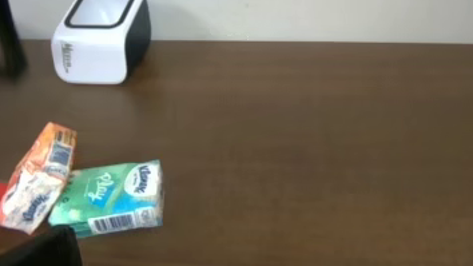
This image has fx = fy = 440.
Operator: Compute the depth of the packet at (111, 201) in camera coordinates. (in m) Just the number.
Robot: 0.313
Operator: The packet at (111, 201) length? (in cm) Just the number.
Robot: 7.5
